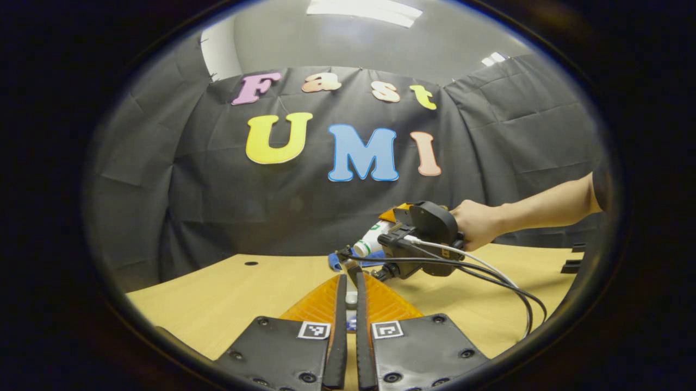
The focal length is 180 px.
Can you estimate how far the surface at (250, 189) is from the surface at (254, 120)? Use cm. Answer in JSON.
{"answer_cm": 43.2}
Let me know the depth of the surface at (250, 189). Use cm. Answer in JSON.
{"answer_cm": 73.8}
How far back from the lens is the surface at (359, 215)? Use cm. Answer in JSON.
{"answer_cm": 83.9}
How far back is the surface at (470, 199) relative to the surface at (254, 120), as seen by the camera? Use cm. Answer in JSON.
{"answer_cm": 12.6}
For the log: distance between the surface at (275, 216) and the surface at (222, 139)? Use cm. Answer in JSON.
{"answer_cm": 58.6}
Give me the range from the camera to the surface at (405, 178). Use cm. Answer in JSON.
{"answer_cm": 89.8}
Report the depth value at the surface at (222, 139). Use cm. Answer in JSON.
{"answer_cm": 70.3}
